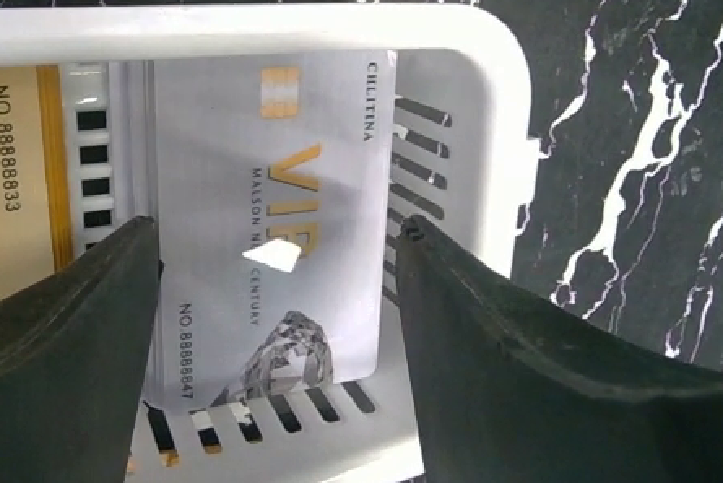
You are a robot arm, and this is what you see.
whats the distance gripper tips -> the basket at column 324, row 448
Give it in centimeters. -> 5.3 centimeters
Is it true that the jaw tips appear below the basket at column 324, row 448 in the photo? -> no
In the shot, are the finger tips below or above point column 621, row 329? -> above
